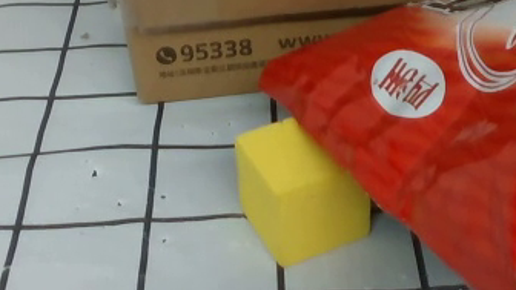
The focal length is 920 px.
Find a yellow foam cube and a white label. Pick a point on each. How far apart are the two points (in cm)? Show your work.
Yellow foam cube: pixel (303, 203), depth ≈ 29.1 cm
White label: pixel (409, 80), depth ≈ 27.2 cm
Offset across the image ≈ 4.8 cm
Depth offset = 29.1 - 27.2 = 1.9 cm
Total distance = √(offset across the image² + depth offset²) = √(4.8² + 1.9²) = 5.2 cm
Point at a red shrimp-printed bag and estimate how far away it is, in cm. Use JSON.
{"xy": [473, 105], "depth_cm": 24.7}
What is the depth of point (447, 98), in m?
0.256
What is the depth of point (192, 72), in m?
0.377
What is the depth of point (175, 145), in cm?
36.3
